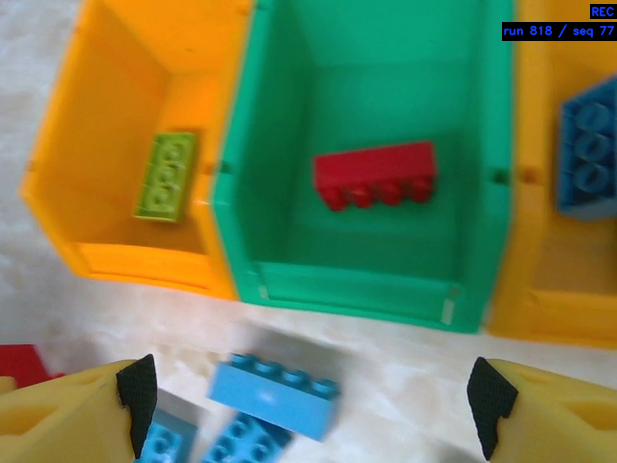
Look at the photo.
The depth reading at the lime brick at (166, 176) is 26.9 centimetres.
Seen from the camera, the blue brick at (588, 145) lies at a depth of 18.0 centimetres.
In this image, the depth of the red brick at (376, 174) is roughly 19.8 centimetres.
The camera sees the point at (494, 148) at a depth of 14.0 centimetres.
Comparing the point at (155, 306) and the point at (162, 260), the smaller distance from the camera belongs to the point at (162, 260).
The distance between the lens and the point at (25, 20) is 37.8 centimetres.
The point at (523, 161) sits 13.5 centimetres from the camera.
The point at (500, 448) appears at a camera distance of 7.9 centimetres.
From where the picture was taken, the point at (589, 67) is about 21.2 centimetres away.
